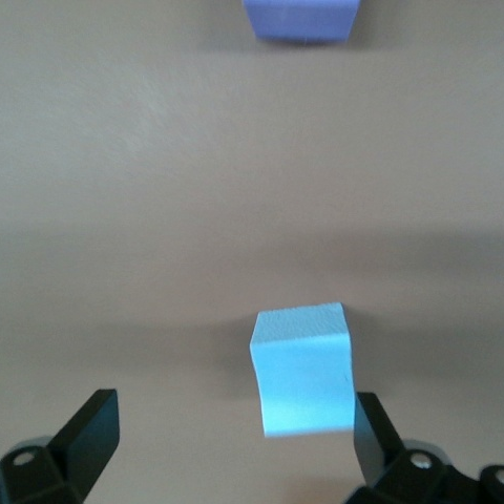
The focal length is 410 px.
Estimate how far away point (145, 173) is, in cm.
28.3
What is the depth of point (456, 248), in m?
0.278
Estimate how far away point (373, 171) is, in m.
0.272
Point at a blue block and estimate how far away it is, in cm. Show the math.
Pixel: (300, 345)
Edge pixels: (256, 374), (350, 366)
Size in the image = √((350 - 256)² + (374 - 366)²) = 94 px
True size ≈ 5.4 cm
Distance = focal length × true size / size in the image = 410 × 5.4 / 94 = 23.6 cm
